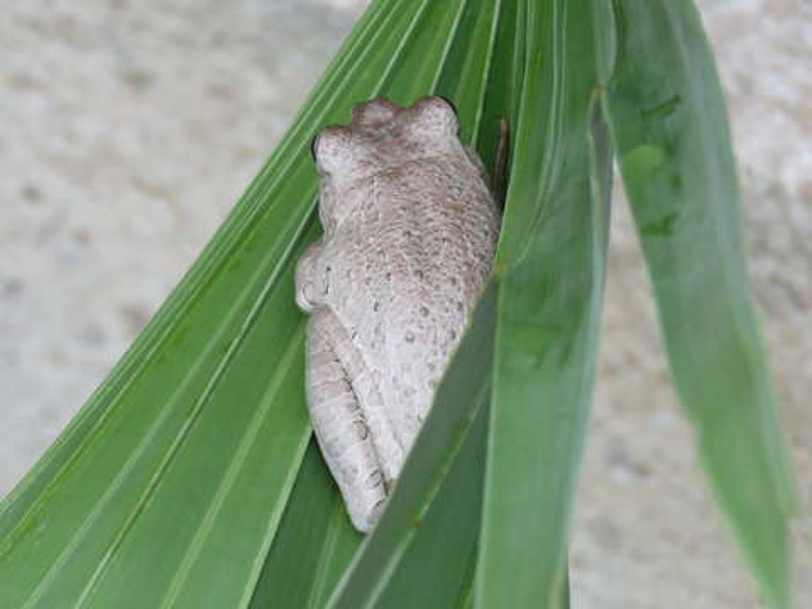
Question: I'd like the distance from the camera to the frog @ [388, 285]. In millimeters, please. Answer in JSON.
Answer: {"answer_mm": 221}

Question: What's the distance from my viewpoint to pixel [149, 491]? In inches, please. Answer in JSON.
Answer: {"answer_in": 7.8}

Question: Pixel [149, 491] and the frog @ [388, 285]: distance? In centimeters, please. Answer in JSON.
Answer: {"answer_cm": 4.4}

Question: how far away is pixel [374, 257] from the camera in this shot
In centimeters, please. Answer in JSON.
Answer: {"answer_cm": 22.6}

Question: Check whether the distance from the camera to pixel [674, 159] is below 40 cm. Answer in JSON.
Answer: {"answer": true}

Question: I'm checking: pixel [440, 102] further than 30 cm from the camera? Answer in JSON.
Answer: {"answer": false}

